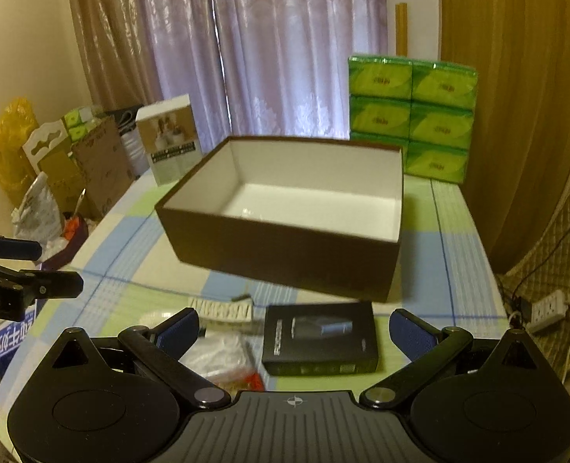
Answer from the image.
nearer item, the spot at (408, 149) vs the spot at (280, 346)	spot at (280, 346)
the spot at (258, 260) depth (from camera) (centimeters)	39.3
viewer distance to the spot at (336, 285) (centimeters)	37.3
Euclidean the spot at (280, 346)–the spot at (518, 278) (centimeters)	84.5
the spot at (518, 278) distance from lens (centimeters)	70.0
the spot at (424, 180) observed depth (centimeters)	57.2
